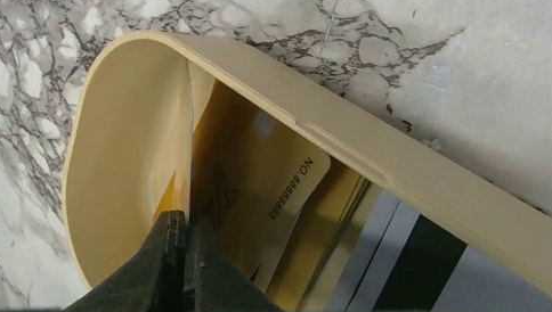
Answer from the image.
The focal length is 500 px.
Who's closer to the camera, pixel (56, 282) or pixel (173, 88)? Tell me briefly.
Should be pixel (173, 88).
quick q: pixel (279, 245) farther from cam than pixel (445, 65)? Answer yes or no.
Yes.
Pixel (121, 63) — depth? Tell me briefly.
Roughly 158 mm from the viewpoint.
